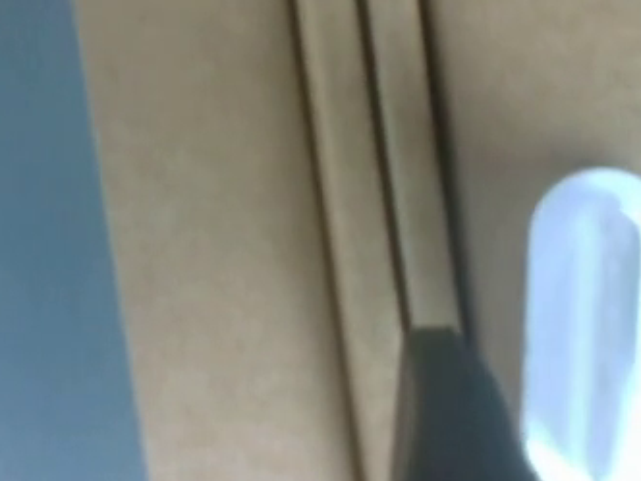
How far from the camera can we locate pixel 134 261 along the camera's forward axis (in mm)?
134

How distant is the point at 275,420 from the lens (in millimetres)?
140

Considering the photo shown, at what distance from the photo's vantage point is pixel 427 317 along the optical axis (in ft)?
0.452

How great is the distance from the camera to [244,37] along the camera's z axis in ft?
0.427

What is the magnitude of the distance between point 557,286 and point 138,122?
0.052 metres

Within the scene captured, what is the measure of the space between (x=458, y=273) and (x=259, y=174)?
1.02 inches

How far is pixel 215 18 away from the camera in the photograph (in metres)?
0.129

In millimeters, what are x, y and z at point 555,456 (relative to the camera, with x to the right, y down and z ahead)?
(27, 26, 144)

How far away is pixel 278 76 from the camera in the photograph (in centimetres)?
13.1

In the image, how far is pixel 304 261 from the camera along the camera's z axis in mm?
136

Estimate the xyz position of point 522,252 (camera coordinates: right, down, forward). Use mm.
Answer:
(23, 1, 137)

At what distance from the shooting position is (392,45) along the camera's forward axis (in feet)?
0.429

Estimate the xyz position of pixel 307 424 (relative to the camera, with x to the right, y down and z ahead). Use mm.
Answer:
(-2, 22, 140)

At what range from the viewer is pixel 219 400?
13.9 cm

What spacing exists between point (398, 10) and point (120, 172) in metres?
0.036

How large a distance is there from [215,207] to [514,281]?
0.116ft

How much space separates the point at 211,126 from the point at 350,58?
0.017m
